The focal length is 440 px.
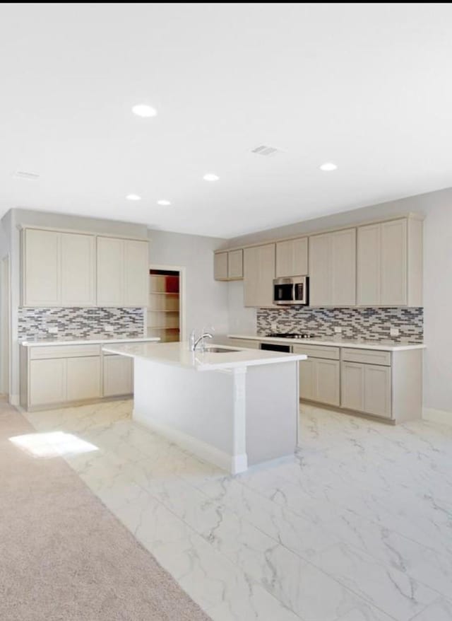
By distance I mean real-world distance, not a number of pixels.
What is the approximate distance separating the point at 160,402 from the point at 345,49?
345 cm

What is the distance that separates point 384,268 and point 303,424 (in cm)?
206

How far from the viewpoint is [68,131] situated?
3189 millimetres

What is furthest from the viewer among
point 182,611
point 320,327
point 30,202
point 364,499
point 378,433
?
point 320,327

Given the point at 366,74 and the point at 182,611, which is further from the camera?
the point at 366,74

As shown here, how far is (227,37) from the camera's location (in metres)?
2.09

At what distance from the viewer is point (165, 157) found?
3.77 meters

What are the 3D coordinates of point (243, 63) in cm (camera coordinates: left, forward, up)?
(-9, 231, 131)

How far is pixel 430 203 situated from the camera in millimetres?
4992

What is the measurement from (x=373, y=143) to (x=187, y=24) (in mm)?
1973

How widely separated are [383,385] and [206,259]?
403cm

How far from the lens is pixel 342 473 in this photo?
11.2 feet

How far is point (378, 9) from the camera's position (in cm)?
191

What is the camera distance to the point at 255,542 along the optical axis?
2.41 meters

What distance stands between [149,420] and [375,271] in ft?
10.4

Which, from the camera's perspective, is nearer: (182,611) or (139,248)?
(182,611)

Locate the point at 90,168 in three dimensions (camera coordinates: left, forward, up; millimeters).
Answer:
(1262, 4039, 1314)

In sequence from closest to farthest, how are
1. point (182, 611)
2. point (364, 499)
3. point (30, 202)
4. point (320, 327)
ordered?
1. point (182, 611)
2. point (364, 499)
3. point (30, 202)
4. point (320, 327)

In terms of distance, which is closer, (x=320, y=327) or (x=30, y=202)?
(x=30, y=202)

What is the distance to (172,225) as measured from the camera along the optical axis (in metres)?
6.88

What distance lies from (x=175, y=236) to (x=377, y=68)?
5.32m

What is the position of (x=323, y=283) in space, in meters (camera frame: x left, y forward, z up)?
(-1.34, 5.95, 0.37)

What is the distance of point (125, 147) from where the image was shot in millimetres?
3506
